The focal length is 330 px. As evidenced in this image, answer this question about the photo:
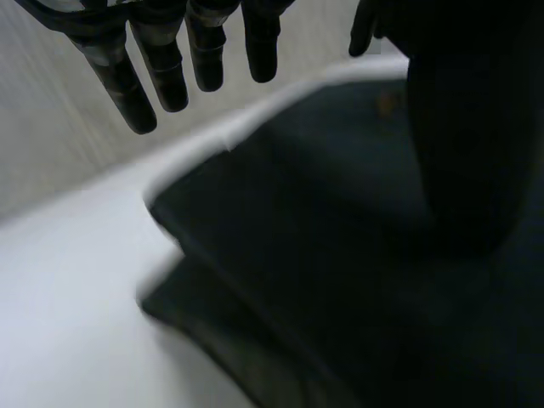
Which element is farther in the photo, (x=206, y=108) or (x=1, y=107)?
(x=206, y=108)

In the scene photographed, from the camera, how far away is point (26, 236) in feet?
1.58

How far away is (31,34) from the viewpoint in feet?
1.64

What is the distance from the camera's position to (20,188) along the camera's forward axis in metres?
0.54

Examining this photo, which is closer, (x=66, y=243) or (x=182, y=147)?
(x=66, y=243)

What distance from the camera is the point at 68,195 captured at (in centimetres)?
56.6

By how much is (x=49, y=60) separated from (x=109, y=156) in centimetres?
17.1

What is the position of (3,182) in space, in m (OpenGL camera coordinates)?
(-0.424, 0.039, -0.521)

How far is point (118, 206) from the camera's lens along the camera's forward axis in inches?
19.58

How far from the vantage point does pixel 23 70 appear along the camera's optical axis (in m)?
0.51

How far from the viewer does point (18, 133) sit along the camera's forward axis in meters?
0.52

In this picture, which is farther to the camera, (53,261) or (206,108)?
(206,108)

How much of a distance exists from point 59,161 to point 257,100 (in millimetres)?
412

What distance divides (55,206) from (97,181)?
0.08 m

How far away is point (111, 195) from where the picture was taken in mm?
530

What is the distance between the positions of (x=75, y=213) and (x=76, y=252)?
106mm

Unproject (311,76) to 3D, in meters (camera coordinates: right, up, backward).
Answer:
(0.097, 0.325, -0.832)
